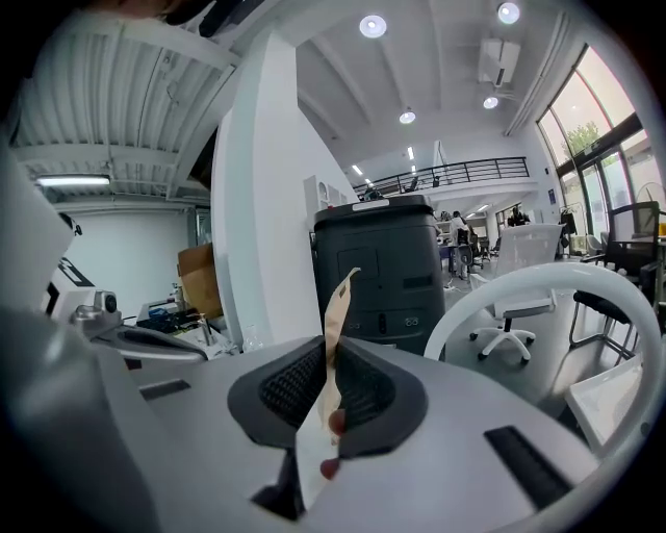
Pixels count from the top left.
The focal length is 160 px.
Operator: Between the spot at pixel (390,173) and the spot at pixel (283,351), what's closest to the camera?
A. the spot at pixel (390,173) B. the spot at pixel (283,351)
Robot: B. the spot at pixel (283,351)
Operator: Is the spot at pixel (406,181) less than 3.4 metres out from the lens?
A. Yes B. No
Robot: B. No
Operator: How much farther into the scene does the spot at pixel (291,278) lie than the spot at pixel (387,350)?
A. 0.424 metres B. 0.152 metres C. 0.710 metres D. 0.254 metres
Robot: A. 0.424 metres
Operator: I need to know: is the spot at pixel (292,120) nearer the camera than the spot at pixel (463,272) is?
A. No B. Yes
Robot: B. Yes
